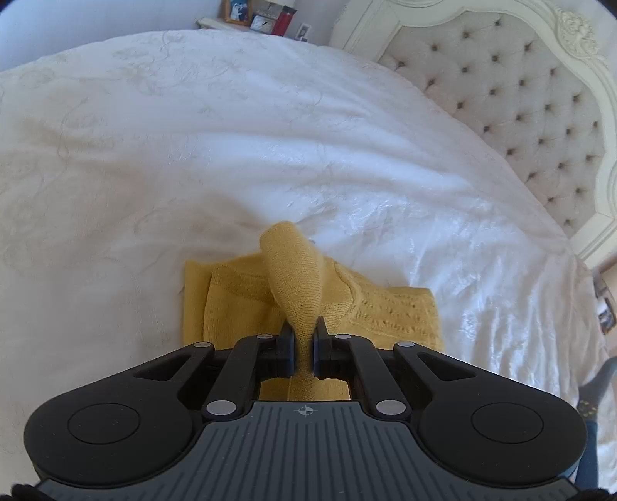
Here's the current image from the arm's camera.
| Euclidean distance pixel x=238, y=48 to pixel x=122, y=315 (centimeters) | 51.3 |
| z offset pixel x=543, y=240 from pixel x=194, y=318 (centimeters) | 50.7 |
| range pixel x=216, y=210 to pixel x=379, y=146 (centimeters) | 32.0 |
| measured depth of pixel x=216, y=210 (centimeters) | 22.4 |
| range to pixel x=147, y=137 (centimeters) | 22.5 |
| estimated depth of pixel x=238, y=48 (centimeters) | 42.5 |
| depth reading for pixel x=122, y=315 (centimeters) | 14.7 |
